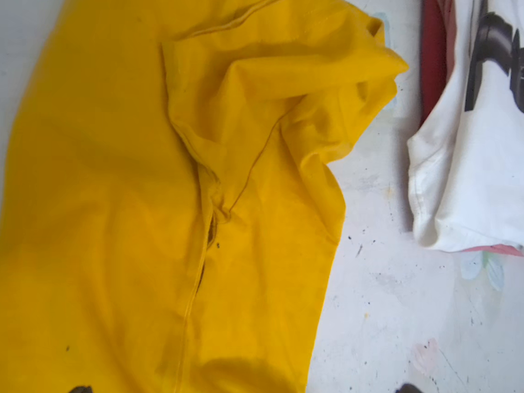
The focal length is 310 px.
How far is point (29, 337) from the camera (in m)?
0.150
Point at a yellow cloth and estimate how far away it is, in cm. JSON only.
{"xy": [212, 78], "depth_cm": 18.2}
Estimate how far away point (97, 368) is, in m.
0.164
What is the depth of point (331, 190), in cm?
21.1
